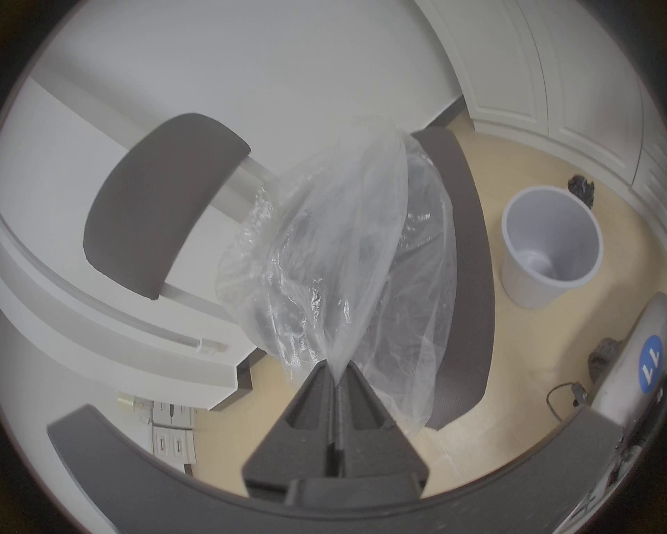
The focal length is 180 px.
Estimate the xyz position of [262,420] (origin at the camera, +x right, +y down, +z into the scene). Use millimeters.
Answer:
(-376, 809, 725)

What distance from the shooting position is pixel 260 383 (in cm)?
85.8

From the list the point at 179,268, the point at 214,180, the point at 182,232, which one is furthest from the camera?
the point at 179,268

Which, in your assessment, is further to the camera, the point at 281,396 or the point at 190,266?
the point at 281,396

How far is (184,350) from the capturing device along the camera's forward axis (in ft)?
2.194

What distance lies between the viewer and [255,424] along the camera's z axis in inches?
29.18

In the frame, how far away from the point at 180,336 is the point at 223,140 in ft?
2.675

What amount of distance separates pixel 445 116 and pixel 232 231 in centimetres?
124.5

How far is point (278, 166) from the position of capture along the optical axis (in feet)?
2.155

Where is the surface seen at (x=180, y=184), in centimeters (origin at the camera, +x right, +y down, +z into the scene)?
(-28.0, -15.2, 24.5)

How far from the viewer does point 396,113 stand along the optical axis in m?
0.668

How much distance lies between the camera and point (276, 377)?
0.808m

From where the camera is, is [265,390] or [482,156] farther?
[265,390]

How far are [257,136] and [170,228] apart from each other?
1.759 feet

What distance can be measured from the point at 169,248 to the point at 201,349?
704mm

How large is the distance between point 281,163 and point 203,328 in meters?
0.776

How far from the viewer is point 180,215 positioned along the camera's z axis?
0.813ft

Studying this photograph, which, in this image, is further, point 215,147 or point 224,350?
point 224,350

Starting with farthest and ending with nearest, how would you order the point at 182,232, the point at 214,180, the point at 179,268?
the point at 179,268, the point at 214,180, the point at 182,232

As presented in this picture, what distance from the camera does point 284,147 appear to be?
62.1 centimetres

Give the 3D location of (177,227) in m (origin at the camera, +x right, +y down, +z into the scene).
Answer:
(-0.271, -0.069, 0.245)

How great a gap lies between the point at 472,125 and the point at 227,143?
117.8 cm

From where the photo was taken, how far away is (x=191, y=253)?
0.464 meters
